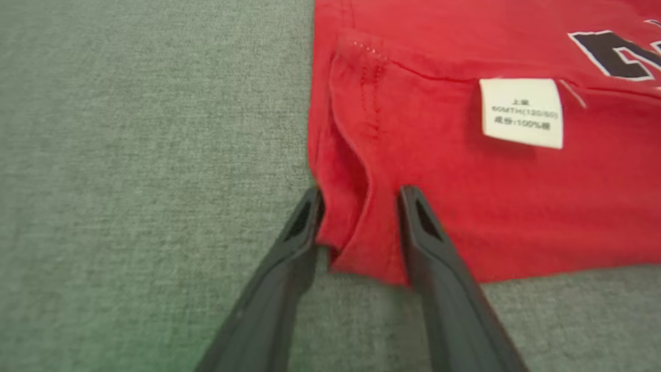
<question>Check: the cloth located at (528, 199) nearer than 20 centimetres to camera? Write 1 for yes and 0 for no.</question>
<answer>1</answer>
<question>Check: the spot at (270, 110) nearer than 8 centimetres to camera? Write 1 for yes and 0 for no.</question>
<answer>0</answer>
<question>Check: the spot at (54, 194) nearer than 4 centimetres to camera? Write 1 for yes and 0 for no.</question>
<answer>0</answer>
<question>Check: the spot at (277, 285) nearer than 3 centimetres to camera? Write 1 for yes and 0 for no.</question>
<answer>0</answer>
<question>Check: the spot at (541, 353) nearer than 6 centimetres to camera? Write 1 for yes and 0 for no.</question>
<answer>0</answer>
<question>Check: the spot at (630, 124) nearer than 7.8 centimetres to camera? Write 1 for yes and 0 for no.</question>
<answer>0</answer>
